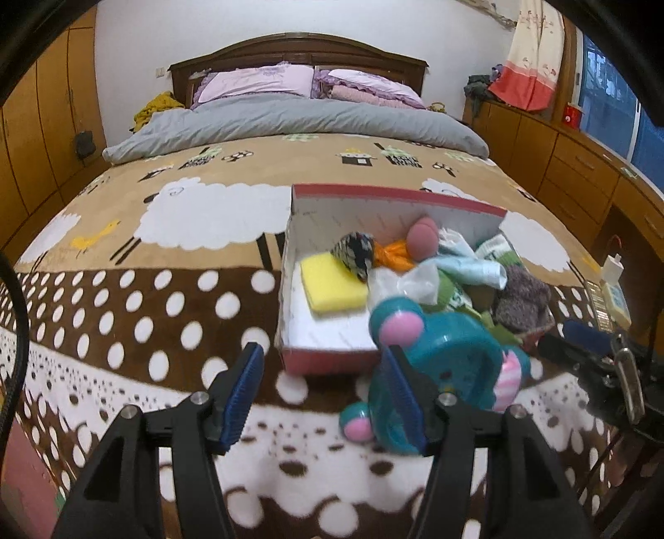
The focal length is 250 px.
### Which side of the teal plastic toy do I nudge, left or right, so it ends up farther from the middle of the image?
left

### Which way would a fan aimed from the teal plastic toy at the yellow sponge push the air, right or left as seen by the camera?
left

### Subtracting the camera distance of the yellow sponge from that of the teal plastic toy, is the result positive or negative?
negative

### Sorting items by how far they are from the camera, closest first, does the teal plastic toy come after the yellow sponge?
no

